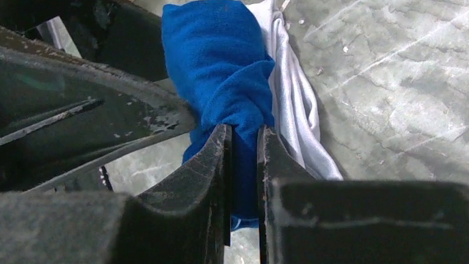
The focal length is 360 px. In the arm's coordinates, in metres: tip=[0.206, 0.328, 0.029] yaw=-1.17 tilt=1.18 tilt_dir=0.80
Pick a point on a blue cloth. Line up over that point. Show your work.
Blue cloth: pixel (220, 65)
Spot straight below the gripper: (291, 133)
Error right in the image ~ -0.002 m
Error up in the image ~ 0.027 m
Image right, in the arm's axes = (cos(yaw), sin(yaw)) = (cos(-1.17), sin(-1.17)) = (0.390, -0.921)
Image up, in the arm's axes = (-sin(yaw), cos(yaw)) = (0.921, 0.390)
Move = error right * image right + error up * image up = -0.002 * (0.390, -0.921) + 0.027 * (0.921, 0.390) = (0.024, 0.012) m
Goal = tip + move = (0.206, 0.328) + (0.024, 0.012) = (0.230, 0.340) m
Length of the move = sqrt(0.024**2 + 0.012**2) = 0.027 m
Already lined up (within 0.02 m)? 0.027 >= 0.02, so no
